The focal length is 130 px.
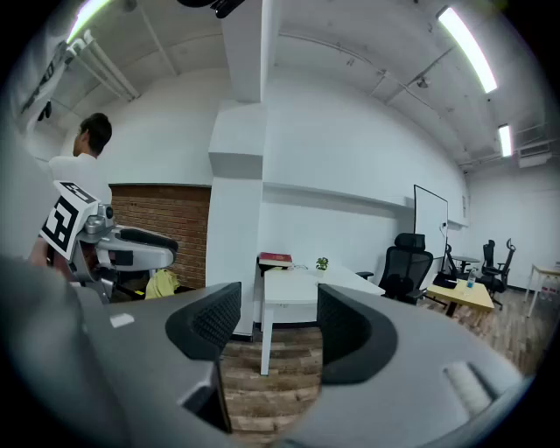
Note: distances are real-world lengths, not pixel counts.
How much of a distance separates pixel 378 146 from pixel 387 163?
0.21 metres

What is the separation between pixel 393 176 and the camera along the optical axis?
1151 mm

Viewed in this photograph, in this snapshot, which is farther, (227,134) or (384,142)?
(384,142)

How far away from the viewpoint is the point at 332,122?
1094mm

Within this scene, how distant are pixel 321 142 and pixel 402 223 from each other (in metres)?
1.40

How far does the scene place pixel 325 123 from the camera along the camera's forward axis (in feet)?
3.56

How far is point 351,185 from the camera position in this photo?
109.7 cm

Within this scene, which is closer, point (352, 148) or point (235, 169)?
point (235, 169)

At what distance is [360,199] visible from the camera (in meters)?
1.26

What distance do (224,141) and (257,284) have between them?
1192mm

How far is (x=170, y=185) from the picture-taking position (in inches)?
41.56

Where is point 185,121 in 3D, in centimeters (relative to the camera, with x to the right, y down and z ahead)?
(-94.6, -102.0, 97.6)

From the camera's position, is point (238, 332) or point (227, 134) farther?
point (238, 332)

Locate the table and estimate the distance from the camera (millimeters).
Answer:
(297, 284), 792 millimeters

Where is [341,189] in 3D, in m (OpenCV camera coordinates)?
(0.552, -0.285, 1.087)

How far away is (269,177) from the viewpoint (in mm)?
1031

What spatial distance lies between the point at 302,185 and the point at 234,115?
785 millimetres

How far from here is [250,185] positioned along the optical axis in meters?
0.99
